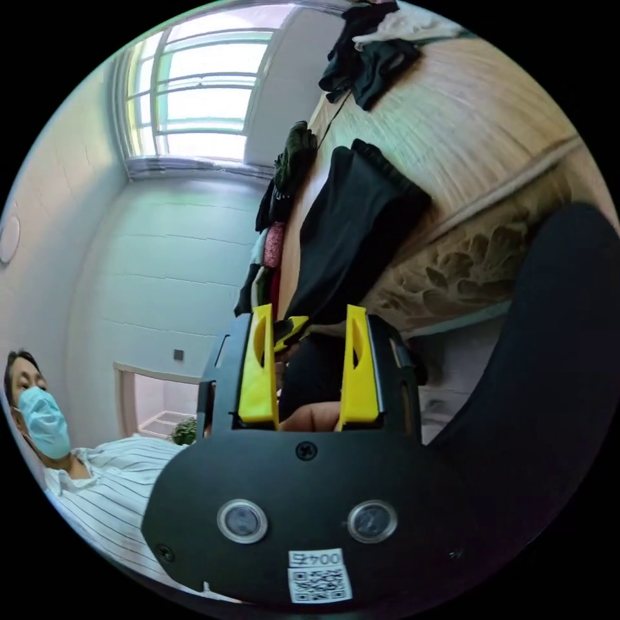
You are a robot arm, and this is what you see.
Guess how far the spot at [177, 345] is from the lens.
Around 1.37 meters
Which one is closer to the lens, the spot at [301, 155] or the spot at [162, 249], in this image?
The spot at [301, 155]
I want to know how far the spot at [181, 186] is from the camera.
Around 1.58 meters
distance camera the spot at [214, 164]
Around 1.59 meters
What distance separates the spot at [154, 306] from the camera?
Around 1.33 meters
